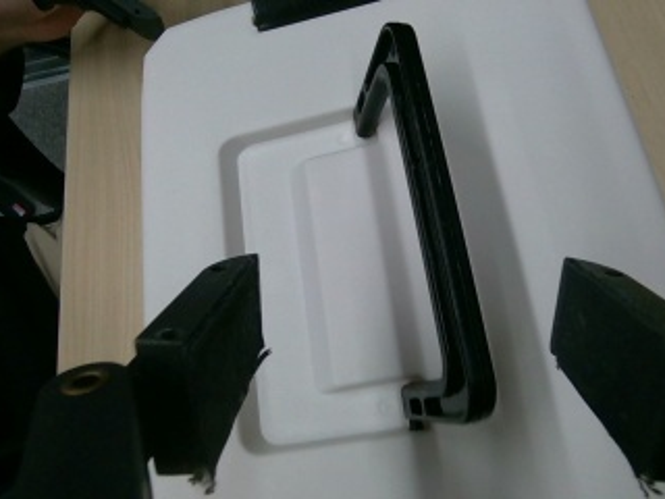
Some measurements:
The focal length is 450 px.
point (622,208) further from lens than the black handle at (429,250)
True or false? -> true
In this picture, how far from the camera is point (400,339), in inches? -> 5.5 in
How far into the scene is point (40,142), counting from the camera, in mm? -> 1226 mm
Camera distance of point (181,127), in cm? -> 17.8 cm
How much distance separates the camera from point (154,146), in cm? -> 17.9 cm
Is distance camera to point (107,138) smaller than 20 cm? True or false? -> false
